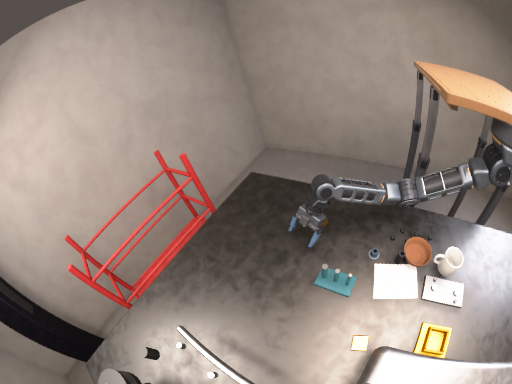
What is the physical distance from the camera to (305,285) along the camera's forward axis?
644mm

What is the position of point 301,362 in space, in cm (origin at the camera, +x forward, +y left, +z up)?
(43.8, -14.2, -53.4)

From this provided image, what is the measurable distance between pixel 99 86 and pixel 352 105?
247.7 centimetres

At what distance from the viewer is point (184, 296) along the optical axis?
72.1 centimetres

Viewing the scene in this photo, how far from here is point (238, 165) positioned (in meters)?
2.673

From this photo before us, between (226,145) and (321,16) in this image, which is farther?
(226,145)

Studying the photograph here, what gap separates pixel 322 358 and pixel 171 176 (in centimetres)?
154.4

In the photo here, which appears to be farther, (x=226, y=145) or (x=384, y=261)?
(x=226, y=145)

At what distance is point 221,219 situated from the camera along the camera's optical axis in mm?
1019

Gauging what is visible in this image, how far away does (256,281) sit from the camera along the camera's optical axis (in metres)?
0.710

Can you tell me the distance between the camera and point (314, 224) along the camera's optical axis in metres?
0.655

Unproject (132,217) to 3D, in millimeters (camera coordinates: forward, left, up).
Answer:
(1592, 1169, -241)

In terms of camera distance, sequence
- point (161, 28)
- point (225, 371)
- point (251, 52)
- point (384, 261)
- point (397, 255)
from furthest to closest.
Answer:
point (251, 52)
point (161, 28)
point (384, 261)
point (397, 255)
point (225, 371)

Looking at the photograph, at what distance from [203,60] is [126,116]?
3.502 feet

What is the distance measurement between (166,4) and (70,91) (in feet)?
4.188

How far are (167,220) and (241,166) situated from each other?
1273 mm

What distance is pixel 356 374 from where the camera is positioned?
35.1 centimetres

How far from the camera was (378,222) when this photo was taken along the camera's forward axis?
2.416 feet

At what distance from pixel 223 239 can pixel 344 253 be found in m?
0.551

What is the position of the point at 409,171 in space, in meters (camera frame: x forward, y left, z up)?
(1.080, -1.080, 0.144)

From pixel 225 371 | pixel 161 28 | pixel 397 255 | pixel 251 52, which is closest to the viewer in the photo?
pixel 225 371

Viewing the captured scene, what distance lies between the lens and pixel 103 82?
107.5cm

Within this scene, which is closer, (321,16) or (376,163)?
(321,16)
